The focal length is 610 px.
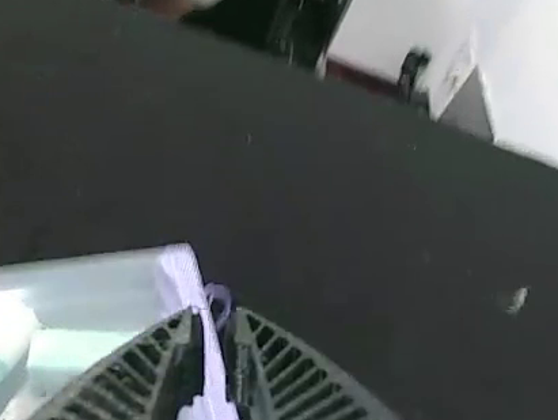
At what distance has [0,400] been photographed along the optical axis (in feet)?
0.807

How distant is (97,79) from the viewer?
0.372 metres

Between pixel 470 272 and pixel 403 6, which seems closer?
pixel 470 272

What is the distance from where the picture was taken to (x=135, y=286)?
291mm

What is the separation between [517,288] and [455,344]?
6.6 cm

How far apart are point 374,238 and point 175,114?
0.139 m

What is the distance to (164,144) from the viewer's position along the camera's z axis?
1.152 ft

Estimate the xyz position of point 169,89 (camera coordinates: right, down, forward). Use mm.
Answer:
(-69, -76, 386)

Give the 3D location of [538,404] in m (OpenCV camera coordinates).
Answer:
(0.130, 0.098, 0.316)

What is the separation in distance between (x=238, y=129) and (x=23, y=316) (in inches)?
6.71

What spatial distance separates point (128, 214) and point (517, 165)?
11.02 inches

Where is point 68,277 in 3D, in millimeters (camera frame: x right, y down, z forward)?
(-98, 32, 284)

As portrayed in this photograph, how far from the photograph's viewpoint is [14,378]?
0.830 ft

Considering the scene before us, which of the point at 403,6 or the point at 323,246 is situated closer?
the point at 323,246

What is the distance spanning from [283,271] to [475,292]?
113 millimetres

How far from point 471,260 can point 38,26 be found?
0.305m

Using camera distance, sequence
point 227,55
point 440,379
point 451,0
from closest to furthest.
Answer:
point 440,379 < point 227,55 < point 451,0

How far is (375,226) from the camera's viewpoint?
359 millimetres

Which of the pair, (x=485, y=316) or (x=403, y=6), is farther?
(x=403, y=6)

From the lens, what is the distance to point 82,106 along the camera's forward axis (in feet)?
1.156

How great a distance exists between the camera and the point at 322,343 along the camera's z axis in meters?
0.300

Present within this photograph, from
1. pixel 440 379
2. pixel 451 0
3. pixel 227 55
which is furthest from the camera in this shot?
pixel 451 0

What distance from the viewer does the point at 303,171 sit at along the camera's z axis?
37.0cm
